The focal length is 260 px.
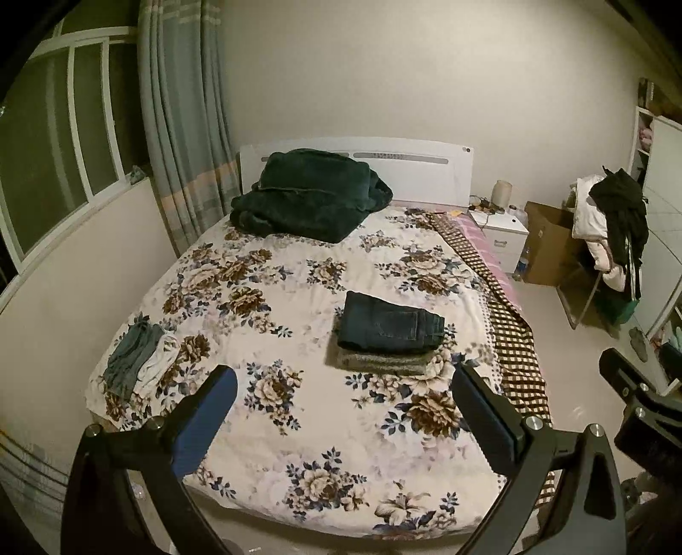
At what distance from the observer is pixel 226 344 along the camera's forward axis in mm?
844

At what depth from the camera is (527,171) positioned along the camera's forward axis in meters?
1.539

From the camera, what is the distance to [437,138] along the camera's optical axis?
1.562m

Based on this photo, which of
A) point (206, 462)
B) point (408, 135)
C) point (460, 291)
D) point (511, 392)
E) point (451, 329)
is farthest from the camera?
point (408, 135)

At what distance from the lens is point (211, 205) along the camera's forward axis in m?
1.691

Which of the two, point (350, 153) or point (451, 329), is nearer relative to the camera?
point (451, 329)

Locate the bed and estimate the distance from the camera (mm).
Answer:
(298, 427), 641 mm

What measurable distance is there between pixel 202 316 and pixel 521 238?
2052 millimetres

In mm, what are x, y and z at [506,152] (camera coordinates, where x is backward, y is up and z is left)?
(-1495, 1046, -1246)

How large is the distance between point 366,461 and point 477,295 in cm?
77.1

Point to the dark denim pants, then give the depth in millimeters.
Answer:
(390, 324), 755 millimeters

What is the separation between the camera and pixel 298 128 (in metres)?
1.659

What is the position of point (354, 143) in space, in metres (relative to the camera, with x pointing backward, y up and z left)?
(-1.652, 1.042, -0.087)

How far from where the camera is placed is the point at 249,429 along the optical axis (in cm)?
63.1

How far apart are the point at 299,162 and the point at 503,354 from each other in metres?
1.485

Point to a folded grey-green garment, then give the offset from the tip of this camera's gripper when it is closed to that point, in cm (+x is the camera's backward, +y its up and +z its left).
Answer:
(383, 363), offset (-60.4, -17.8, -12.1)

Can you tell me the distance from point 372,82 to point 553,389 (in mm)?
2301

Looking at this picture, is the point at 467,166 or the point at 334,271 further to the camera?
the point at 467,166

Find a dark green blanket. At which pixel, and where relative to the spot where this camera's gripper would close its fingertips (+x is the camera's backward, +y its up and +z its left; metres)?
[307,194], offset (-1.252, 0.564, 0.192)

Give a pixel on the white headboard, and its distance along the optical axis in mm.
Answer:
(426,170), 1665 mm

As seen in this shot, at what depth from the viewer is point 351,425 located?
64.5cm

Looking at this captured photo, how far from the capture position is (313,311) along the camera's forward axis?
37.82 inches
